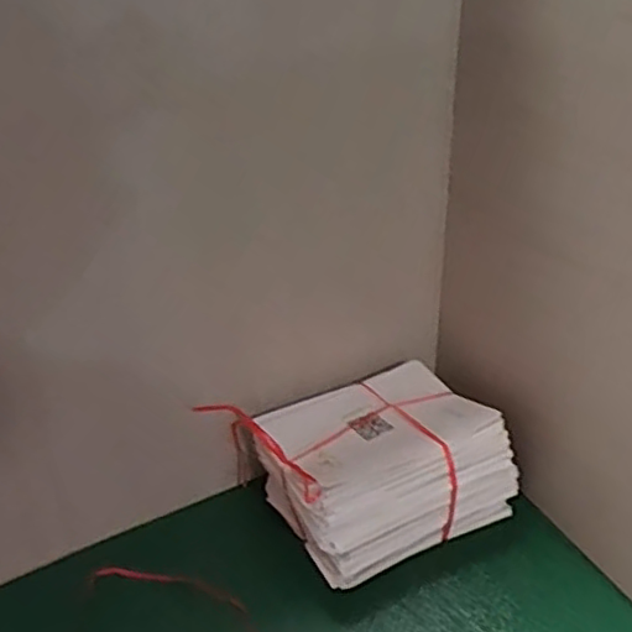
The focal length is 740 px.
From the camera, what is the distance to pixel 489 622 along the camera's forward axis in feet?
2.306

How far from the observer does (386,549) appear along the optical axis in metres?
0.719

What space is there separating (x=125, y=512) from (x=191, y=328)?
217mm

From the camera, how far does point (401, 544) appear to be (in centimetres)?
72.6

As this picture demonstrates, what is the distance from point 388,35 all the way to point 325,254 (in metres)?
0.221

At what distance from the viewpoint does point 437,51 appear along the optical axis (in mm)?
723

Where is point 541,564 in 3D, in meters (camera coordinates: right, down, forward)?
(0.225, 0.248, 0.752)

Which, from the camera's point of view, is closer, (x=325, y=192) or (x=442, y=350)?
(x=325, y=192)

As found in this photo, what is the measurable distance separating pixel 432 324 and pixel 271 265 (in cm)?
22.9

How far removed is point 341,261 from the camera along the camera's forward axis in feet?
2.551

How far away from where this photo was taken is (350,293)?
80.0 cm

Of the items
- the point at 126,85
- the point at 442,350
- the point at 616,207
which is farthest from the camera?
the point at 442,350

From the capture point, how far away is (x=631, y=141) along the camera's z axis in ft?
2.167

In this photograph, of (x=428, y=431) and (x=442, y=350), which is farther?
(x=442, y=350)

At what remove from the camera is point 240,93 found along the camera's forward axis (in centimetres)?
63.7

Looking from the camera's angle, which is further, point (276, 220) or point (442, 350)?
point (442, 350)

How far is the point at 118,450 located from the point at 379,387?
0.935ft

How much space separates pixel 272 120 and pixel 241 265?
5.65 inches

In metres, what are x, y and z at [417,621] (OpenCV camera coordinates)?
(0.095, 0.285, 0.704)

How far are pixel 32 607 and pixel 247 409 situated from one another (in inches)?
11.14

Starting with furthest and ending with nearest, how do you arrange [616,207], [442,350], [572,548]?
[442,350], [572,548], [616,207]

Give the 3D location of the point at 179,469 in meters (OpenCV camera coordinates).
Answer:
(-0.146, 0.165, 0.802)

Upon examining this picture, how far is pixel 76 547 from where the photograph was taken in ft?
2.537
